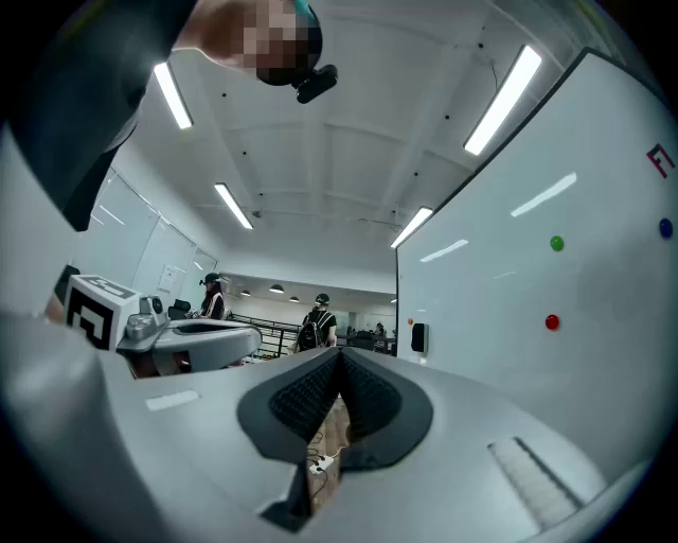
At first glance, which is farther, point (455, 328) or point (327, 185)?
point (327, 185)

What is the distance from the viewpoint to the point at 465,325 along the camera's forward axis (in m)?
0.42

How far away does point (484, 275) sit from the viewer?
0.39 metres

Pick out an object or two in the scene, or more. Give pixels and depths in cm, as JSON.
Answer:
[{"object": "eraser", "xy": [417, 337], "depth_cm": 58.9}]

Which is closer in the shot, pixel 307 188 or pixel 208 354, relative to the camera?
pixel 208 354

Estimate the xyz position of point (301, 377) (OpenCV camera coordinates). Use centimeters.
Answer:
(-1.9, 5.3, 6.7)

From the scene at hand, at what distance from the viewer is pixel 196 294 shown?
3.35 meters

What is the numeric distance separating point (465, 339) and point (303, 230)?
4.83m

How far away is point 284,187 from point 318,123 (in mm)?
1726

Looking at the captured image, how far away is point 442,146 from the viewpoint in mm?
2019

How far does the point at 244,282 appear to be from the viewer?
5087 millimetres

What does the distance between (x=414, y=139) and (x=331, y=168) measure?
5.326 feet

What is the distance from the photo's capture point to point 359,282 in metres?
4.69

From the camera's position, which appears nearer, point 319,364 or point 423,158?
point 319,364

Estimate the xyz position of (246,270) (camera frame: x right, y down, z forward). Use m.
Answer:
(-2.882, 0.102, 4.446)

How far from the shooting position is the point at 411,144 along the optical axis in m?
2.15

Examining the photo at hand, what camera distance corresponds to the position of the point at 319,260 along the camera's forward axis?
15.458 feet

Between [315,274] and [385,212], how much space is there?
2577 mm
